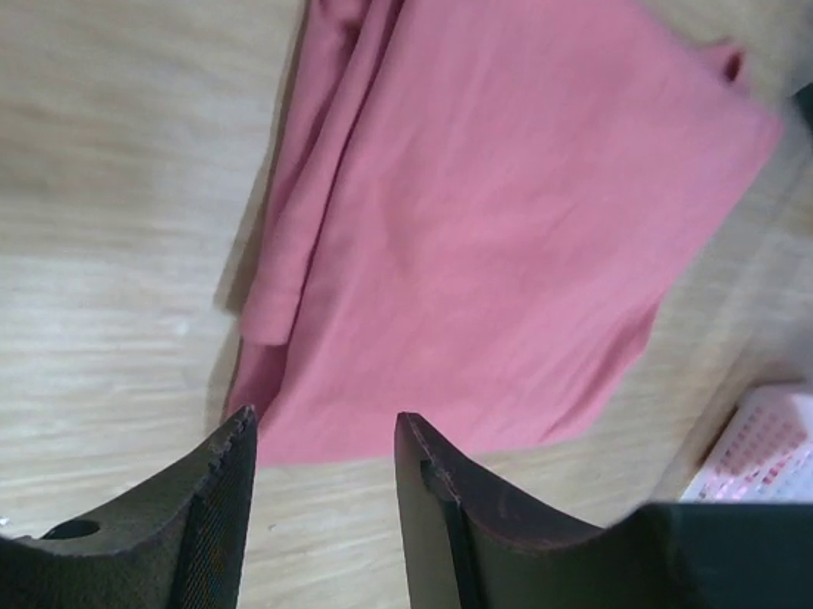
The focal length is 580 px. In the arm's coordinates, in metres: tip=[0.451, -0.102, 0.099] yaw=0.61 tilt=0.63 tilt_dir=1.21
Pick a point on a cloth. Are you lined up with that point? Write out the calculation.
Cloth: at (506, 167)
Going straight down, the gripper lands at: (212, 296)
Offset right in the picture ≈ 0.112 m
Offset up in the picture ≈ 0.039 m
Picture right, in the arm's axes = (cos(yaw), sin(yaw)) = (cos(0.61), sin(0.61)) = (0.820, 0.573)
Picture up, in the arm's axes = (-sin(yaw), cos(yaw)) = (-0.573, 0.820)
Move = offset right · picture right + offset up · picture up = 0.112 · (0.820, 0.573) + 0.039 · (-0.573, 0.820) = (0.069, 0.096) m
New position = tip + move = (0.451, -0.102) + (0.069, 0.096) = (0.520, -0.006) m
Length of the move = √(0.069² + 0.096²) = 0.118 m
Lined up (within 0.02 m)? 0.118 ≥ 0.02, so no
